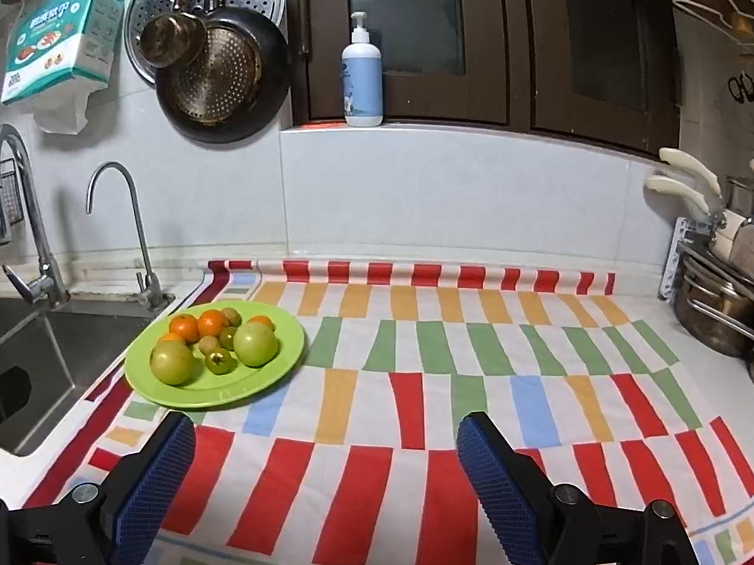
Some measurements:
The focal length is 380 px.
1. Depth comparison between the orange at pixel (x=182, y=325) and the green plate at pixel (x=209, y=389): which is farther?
The orange
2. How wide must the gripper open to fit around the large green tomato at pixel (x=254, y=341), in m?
Approx. 0.048 m
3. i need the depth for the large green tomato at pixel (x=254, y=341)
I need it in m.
Approx. 0.401 m
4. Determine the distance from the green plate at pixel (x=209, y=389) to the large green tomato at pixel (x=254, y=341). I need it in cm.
Approx. 7.0 cm
